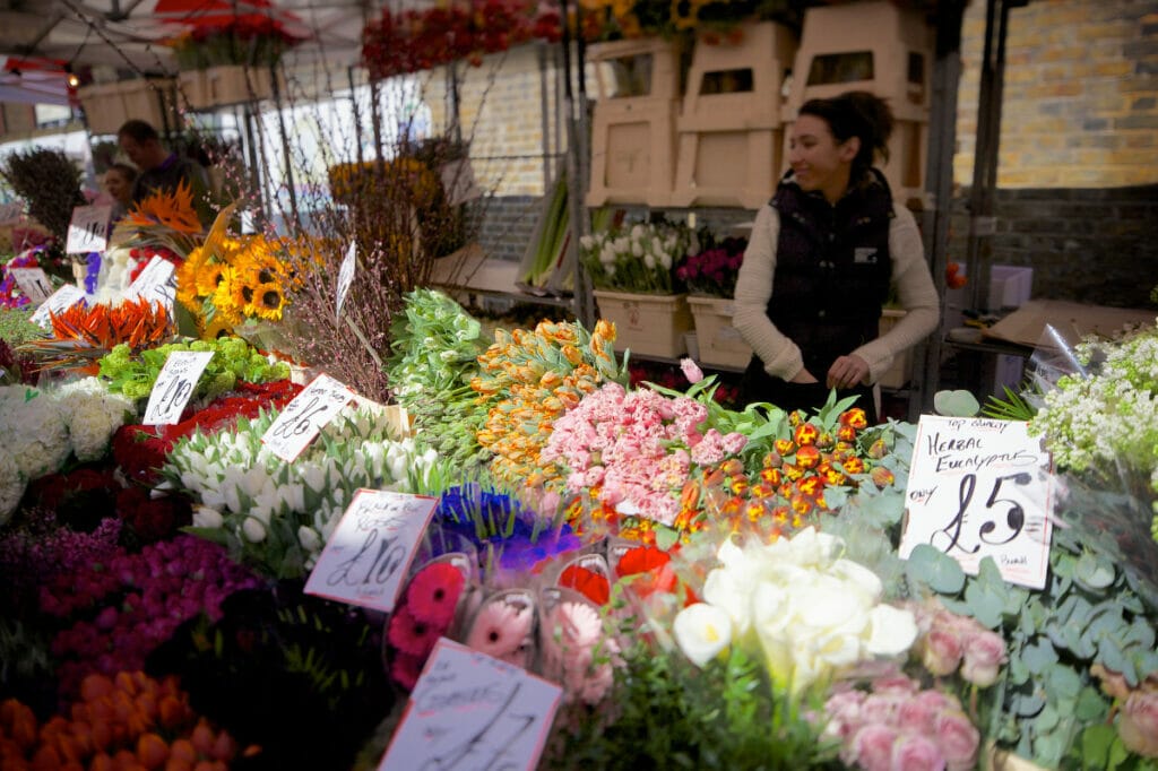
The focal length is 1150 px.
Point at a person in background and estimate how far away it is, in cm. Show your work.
Location: (831, 266)
Endpoints: (813, 408), (853, 92)
Span in the image = sqrt((853 - 813)^2 + (408 - 92)^2) = 319 px
Actual span ≈ 74.9 cm
Depth = focal length * actual span / span in the image = 1150 * 74.9 / 319 = 270.0 cm
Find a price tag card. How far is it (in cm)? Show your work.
Location: (979, 495)
Endpoints: (924, 415), (1043, 586)
Span in the image = sqrt((1043 - 924)^2 + (586 - 415)^2) = 208 px
Actual span ≈ 28.3 cm
Depth = focal length * actual span / span in the image = 1150 * 28.3 / 208 = 156.5 cm
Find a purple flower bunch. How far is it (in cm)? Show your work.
Location: (141, 605)
Endpoints: (55, 656), (227, 553)
Span in the image = sqrt((227 - 55)^2 + (656 - 553)^2) = 200 px
Actual span ≈ 27.2 cm
Depth = focal length * actual span / span in the image = 1150 * 27.2 / 200 = 156.4 cm
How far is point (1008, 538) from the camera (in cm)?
152.5
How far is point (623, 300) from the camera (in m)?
3.695
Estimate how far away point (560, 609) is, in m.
1.413
